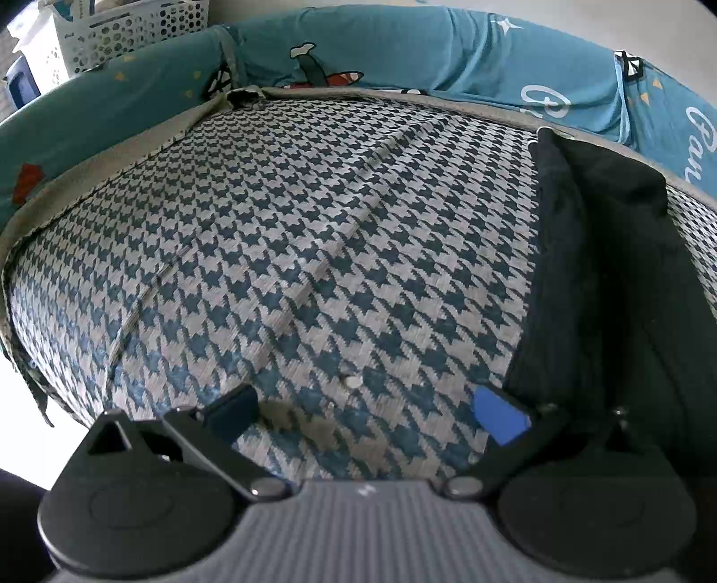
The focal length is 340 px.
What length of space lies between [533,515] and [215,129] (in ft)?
1.65

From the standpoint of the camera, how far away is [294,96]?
46.4 centimetres

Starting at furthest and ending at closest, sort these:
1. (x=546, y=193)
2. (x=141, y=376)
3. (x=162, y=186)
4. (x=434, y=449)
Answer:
(x=162, y=186)
(x=546, y=193)
(x=141, y=376)
(x=434, y=449)

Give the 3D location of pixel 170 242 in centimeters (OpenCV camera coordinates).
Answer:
(-15.2, -5.1, 22.4)

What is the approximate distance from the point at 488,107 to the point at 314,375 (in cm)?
45.0

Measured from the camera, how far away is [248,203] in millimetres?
261

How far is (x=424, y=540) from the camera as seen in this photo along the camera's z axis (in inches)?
1.88

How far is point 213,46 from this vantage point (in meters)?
0.43

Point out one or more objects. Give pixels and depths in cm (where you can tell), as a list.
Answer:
- bed cover (313, 247): 21.8 cm
- teal cartoon-print blanket (403, 49): 40.6 cm
- white perforated basket (125, 35)

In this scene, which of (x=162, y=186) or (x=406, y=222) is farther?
(x=162, y=186)

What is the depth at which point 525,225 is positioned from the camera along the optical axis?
0.25 m

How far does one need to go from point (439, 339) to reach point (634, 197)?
0.27 metres

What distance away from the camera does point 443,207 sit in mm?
257

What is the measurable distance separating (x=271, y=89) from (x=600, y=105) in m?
0.54

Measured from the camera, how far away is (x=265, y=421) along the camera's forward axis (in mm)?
146

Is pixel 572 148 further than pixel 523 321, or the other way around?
pixel 572 148

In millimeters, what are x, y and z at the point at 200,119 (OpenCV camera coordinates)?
(-264, -302, 422)

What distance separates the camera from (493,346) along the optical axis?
0.562 feet
